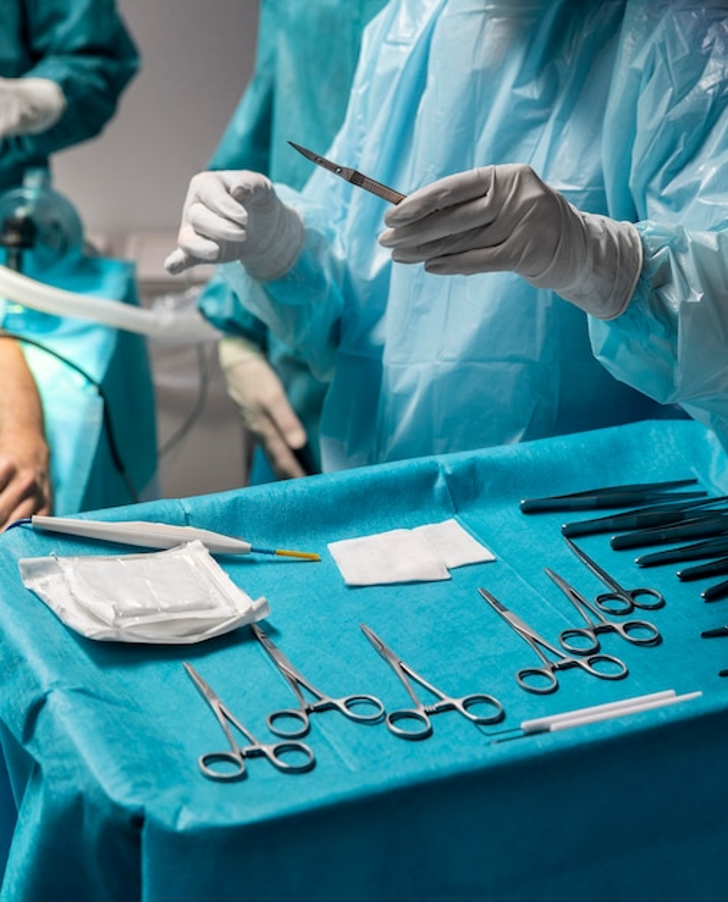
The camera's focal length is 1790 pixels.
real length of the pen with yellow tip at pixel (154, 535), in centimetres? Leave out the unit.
18.9
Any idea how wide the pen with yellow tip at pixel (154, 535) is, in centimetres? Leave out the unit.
1.5
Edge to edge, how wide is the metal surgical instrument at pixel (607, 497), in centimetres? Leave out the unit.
1.3
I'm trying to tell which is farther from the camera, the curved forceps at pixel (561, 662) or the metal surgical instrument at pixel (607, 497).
metal surgical instrument
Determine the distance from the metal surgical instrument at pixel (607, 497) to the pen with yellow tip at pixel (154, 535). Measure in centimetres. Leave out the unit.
30.6
